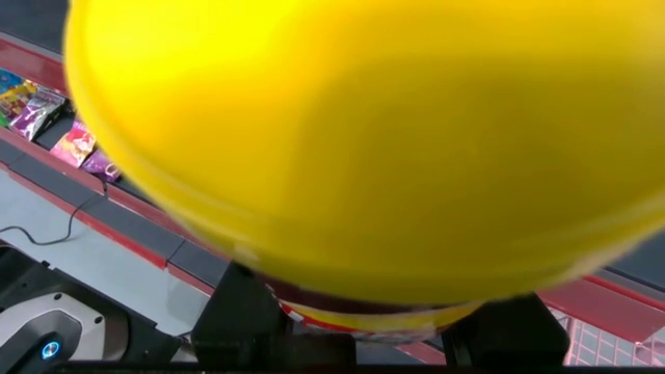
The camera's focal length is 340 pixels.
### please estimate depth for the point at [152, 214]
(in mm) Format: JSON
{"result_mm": 772}

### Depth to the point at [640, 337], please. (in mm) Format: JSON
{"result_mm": 230}

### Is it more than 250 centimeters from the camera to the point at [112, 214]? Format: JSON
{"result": false}

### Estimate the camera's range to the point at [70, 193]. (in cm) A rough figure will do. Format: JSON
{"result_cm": 126}

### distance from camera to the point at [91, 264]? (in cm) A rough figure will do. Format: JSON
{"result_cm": 124}

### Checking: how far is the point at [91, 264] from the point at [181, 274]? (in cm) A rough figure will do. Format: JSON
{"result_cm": 38}

